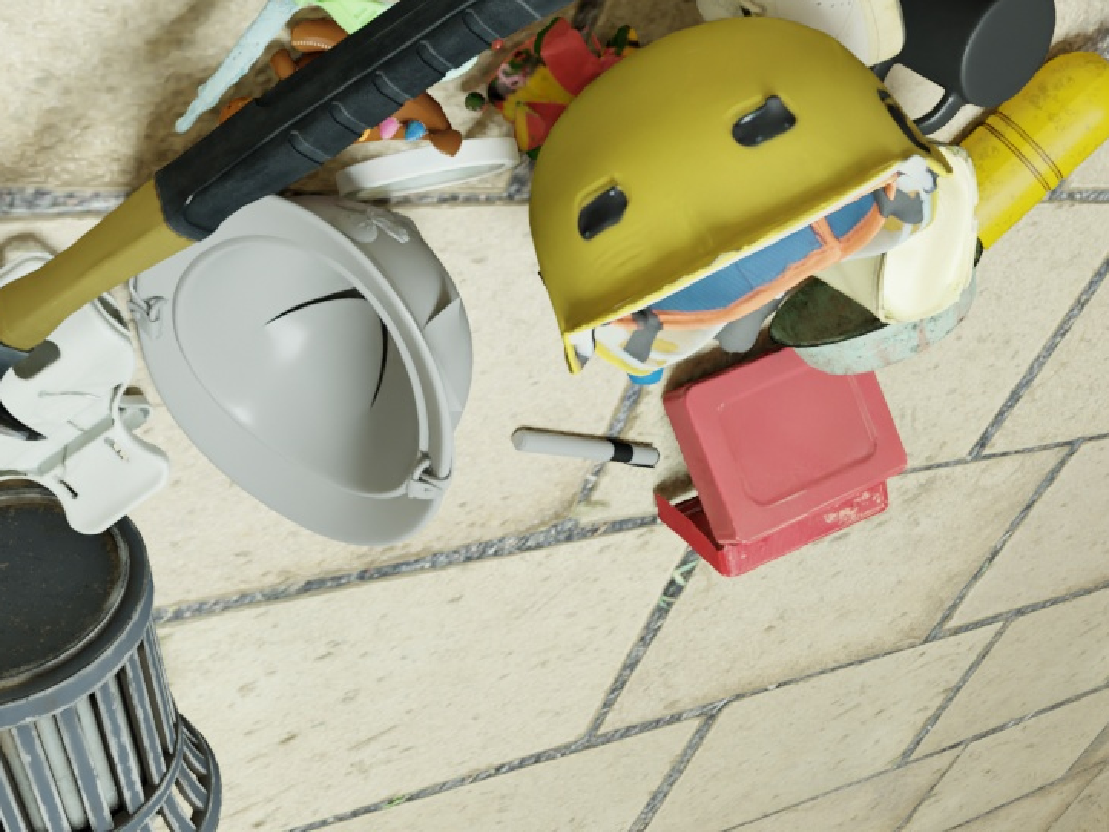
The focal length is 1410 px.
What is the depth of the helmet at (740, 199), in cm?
69.1
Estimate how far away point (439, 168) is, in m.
0.709
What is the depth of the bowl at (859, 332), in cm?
96.9
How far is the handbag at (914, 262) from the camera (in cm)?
88.8
